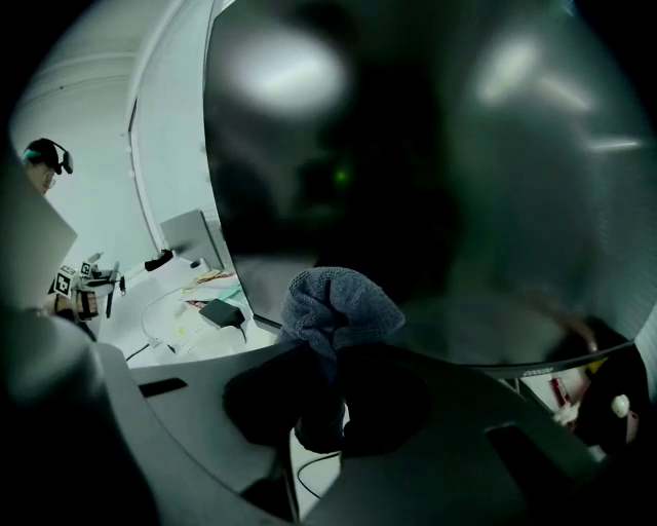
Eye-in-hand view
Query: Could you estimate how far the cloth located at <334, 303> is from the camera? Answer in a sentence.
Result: Relative to the camera, the cloth located at <334, 303> sits at a depth of 0.095 m.
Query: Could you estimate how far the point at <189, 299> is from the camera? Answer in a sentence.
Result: Relative to the camera, the point at <189, 299> sits at a depth of 0.370 m.
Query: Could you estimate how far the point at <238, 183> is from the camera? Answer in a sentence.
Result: Relative to the camera, the point at <238, 183> sits at a depth of 0.102 m.
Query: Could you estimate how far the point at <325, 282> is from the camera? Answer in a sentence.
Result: Relative to the camera, the point at <325, 282> sits at a depth of 0.099 m.
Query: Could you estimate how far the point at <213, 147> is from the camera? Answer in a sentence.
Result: Relative to the camera, the point at <213, 147> sits at a depth of 0.094 m.
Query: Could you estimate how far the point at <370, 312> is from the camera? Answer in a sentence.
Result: Relative to the camera, the point at <370, 312> sits at a depth of 0.089 m.
